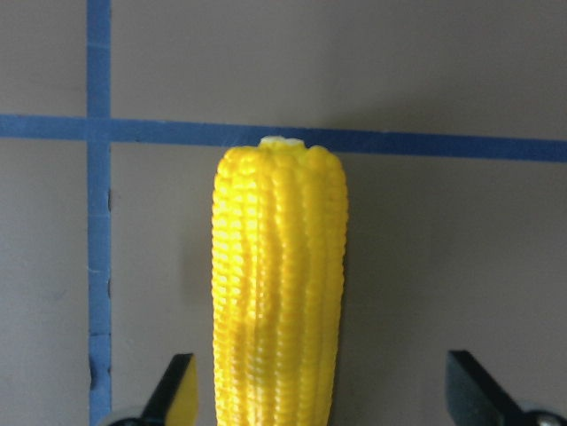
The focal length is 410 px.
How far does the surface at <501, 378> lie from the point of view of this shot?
0.196 m.
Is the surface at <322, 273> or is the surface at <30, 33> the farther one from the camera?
The surface at <30, 33>.
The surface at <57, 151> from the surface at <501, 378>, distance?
0.229 m.
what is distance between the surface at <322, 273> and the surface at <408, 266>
0.063 m.
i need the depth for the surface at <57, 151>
0.175 m.
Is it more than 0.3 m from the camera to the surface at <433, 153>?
No.
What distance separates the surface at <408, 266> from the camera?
0.187 m.
